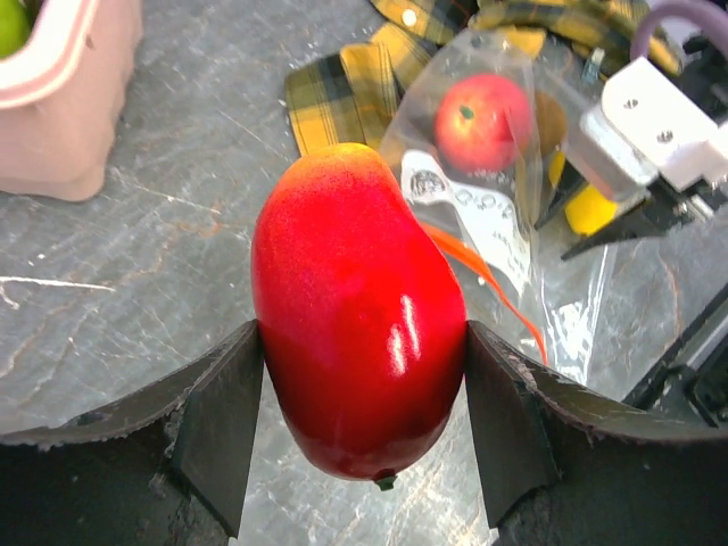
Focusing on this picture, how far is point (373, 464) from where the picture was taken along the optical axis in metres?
0.121

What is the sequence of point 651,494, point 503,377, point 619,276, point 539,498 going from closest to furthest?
point 651,494 < point 539,498 < point 503,377 < point 619,276

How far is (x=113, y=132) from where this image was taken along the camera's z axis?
30.9cm

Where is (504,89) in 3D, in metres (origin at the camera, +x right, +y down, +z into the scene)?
(0.104, -0.142, 0.342)

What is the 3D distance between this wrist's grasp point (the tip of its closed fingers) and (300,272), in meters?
0.035

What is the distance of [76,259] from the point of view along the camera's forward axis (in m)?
0.294

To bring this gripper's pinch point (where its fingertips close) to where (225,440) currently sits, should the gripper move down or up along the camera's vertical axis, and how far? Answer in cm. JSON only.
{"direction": "down", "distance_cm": 2.0}

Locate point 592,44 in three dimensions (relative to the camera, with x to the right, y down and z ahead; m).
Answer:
(0.243, -0.250, 0.483)

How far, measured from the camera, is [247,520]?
0.271 meters

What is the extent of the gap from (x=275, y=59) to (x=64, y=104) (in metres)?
0.223

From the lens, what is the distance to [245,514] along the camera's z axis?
10.70 inches

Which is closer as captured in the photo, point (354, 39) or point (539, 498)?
point (539, 498)

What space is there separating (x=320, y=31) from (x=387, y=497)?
15.76 inches

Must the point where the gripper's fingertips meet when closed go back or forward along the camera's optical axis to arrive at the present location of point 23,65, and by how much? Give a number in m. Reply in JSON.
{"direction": "forward", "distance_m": 0.028}

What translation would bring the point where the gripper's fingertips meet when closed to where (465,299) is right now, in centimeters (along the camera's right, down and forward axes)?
(7.9, 0.3, 21.2)

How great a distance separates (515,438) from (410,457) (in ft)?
0.133

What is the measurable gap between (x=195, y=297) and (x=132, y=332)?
0.146ft

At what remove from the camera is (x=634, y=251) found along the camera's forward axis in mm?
428

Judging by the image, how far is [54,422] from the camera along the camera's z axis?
261 millimetres

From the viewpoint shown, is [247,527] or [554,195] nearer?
[247,527]

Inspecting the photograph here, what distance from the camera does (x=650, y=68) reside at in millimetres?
191

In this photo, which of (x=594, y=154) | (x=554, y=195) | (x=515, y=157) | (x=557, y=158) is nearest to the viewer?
(x=594, y=154)

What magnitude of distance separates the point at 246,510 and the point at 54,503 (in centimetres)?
25.4

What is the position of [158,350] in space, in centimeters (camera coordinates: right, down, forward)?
(-13.9, 5.2, 28.9)

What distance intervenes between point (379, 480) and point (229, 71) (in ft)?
1.179

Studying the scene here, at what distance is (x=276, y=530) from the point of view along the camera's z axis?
27.4 cm

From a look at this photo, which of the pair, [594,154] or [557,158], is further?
[557,158]
